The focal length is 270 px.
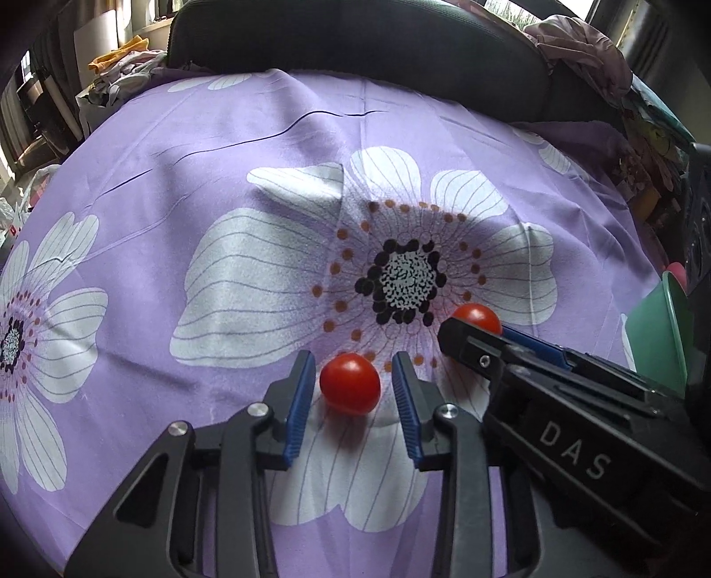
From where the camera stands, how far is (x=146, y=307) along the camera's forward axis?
115mm

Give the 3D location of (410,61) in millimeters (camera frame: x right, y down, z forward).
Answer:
(87, -372, 318)

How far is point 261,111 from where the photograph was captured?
8.82 inches

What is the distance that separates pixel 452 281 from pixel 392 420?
0.270 ft

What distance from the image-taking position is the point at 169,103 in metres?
0.221

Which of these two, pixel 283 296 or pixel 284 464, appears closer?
pixel 284 464

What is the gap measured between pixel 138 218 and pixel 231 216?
0.314 ft

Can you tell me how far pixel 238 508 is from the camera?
0.133ft

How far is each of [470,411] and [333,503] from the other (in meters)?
0.082

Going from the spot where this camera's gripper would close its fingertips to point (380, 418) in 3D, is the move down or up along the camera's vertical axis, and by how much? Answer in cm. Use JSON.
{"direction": "down", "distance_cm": 2.4}

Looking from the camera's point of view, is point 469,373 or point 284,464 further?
point 469,373

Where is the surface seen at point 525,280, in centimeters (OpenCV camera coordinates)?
(11.1, -0.7, 15.5)

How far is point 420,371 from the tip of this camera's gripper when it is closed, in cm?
3.3

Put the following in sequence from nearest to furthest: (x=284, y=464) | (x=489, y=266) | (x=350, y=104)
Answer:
(x=284, y=464) < (x=489, y=266) < (x=350, y=104)

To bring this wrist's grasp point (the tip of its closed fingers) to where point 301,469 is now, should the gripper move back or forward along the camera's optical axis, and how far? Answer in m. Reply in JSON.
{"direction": "back", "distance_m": 0.035}

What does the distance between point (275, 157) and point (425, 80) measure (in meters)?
0.341

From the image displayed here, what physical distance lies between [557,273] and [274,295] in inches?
7.38

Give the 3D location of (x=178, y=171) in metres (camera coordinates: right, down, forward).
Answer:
(-0.135, -0.090, 0.159)

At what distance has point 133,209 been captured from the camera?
0.144 m

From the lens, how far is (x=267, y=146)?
19.3 centimetres

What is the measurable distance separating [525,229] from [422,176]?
8.1 cm

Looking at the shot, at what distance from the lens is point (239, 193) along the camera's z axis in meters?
0.130

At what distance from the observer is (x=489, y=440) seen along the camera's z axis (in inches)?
2.60

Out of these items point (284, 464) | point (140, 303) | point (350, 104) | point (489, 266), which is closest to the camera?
point (284, 464)

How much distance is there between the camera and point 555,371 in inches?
2.62

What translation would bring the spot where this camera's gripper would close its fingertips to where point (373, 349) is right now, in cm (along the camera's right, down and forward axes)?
(0.8, -0.6, 0.0)
